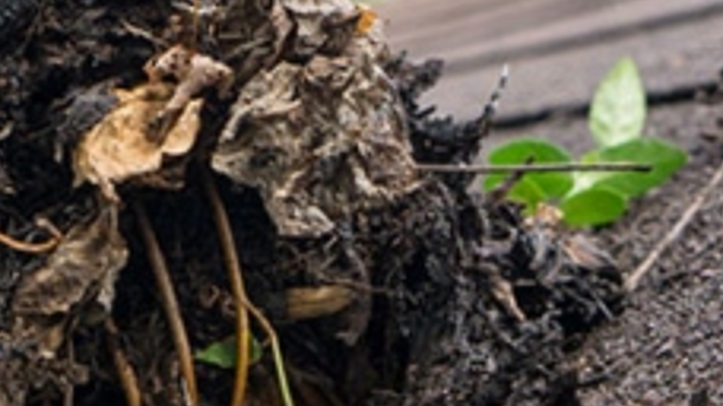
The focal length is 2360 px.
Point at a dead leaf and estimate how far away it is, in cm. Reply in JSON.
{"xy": [318, 141], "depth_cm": 41.2}
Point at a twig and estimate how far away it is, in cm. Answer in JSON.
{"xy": [239, 360], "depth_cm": 41.4}
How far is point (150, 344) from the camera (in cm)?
42.1
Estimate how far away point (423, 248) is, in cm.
42.5
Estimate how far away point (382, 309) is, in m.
0.43
